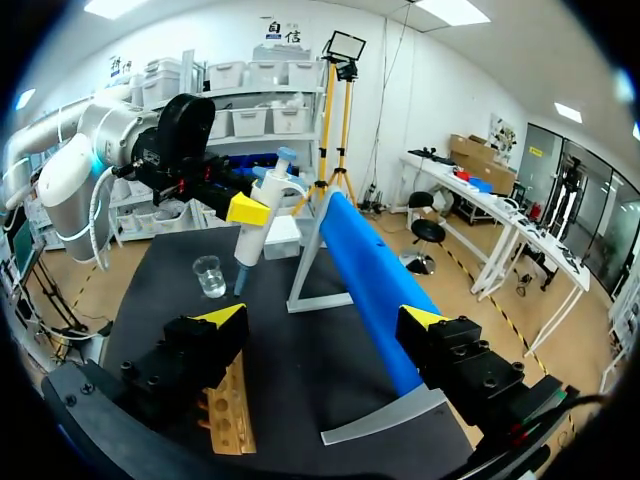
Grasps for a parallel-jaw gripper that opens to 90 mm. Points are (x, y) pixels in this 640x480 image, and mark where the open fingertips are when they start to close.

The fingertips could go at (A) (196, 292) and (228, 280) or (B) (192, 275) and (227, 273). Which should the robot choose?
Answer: B

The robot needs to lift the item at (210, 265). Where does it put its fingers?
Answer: [[193, 280], [226, 268]]

